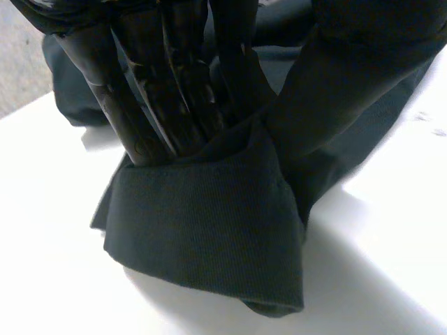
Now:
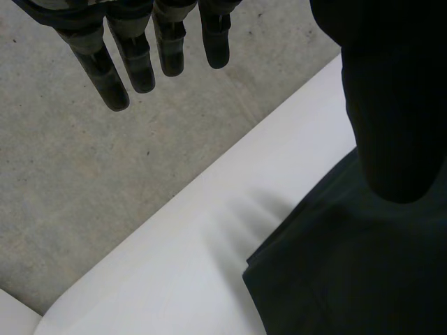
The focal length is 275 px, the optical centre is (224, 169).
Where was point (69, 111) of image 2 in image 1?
out of view
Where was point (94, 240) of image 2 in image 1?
out of view
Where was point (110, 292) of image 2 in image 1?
out of view
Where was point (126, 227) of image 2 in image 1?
out of view
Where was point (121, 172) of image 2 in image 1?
out of view
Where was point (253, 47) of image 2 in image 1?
out of view
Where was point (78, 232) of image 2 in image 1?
out of view
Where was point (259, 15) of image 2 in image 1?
out of view
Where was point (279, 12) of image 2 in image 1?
out of view
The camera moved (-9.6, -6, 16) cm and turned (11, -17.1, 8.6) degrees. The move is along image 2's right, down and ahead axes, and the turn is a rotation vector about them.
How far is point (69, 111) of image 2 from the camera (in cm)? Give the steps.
Match in image 1: out of view, so can't triangulate
Depth by eye ~ 48.0 cm
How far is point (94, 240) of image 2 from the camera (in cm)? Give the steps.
Match in image 1: out of view, so can't triangulate
Depth by eye ~ 53.4 cm
